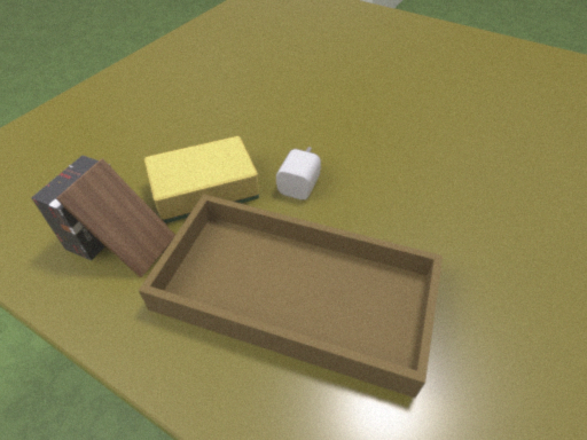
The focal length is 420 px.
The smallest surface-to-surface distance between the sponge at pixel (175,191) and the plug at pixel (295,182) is 1 in.
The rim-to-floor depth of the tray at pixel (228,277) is 1 in.
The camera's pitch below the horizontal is 49°.
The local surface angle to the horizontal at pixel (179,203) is 90°.
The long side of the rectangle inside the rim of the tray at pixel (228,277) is 9 in.
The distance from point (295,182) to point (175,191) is 5 in.
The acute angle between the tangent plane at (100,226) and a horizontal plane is 54°.
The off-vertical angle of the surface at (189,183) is 88°.
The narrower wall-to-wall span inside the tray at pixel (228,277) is 4 in.
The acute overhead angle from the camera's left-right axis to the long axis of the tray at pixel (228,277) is 19°.
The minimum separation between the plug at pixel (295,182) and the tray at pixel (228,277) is 2 in.
